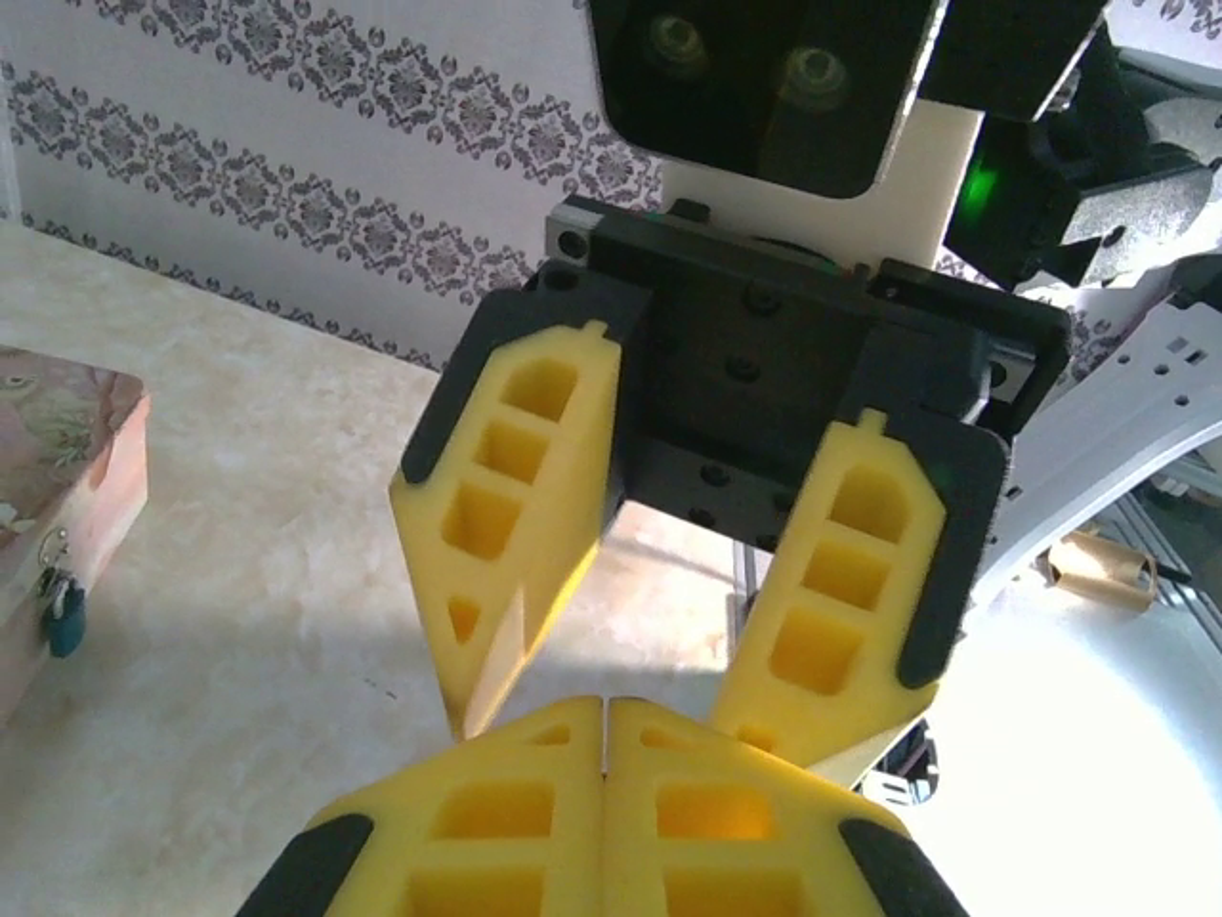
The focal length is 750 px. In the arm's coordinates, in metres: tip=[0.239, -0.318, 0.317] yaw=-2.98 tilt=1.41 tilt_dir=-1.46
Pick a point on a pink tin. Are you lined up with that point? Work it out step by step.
Pink tin: at (56, 459)
Where the gripper would land if it went straight down: below the image
Error right in the image ≈ -0.212 m
Error up in the image ≈ 0.238 m
Image right, in the arm's axes = (cos(yaw), sin(yaw)) = (cos(-2.98), sin(-2.98)) = (-0.987, -0.161)
Image up, in the arm's axes = (-sin(yaw), cos(yaw)) = (0.161, -0.987)
Move = error right × image right + error up × image up = -0.212 × (-0.987, -0.161) + 0.238 × (0.161, -0.987) = (0.248, -0.201) m
New position = tip + move = (0.239, -0.318) + (0.248, -0.201) = (0.487, -0.519) m
Distance to move = √(0.248² + (-0.201)²) = 0.319 m
Lined up (within 0.02 m)? 0.319 ≥ 0.02, so no
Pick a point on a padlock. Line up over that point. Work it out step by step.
Padlock: at (62, 614)
Where the gripper would land if it went straight down: below the image
Error right in the image ≈ -0.186 m
Error up in the image ≈ 0.188 m
Image right, in the arm's axes = (cos(yaw), sin(yaw)) = (cos(-2.98), sin(-2.98)) = (-0.987, -0.161)
Image up, in the arm's axes = (-sin(yaw), cos(yaw)) = (0.161, -0.987)
Move = error right × image right + error up × image up = -0.186 × (-0.987, -0.161) + 0.188 × (0.161, -0.987) = (0.214, -0.156) m
New position = tip + move = (0.239, -0.318) + (0.214, -0.156) = (0.453, -0.474) m
Distance to move = √(0.214² + (-0.156)²) = 0.265 m
Lined up before the move (within 0.02 m)? 0.265 ≥ 0.02, so no
